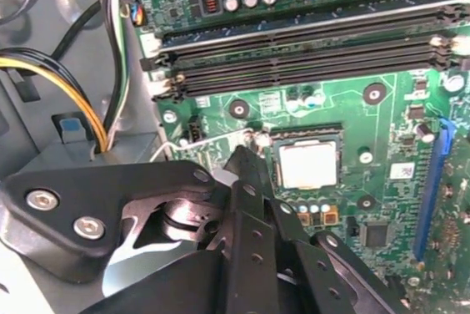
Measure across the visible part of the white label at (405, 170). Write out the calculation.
Physical size: about 1.4 cm
Endpoints: (391, 170), (414, 170)
Apparent size = 414 - 391 = 23 px
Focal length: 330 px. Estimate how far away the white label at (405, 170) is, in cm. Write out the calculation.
Distance = focal length * physical size / apparent size = 330 * 1.4 / 23 = 20.1 cm
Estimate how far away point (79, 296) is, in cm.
7.1
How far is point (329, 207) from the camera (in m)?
0.220
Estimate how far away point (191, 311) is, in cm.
7.1
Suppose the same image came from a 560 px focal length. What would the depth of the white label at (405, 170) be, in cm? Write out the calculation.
Distance = focal length * physical size / apparent size = 560 * 1.4 / 23 = 34.1 cm
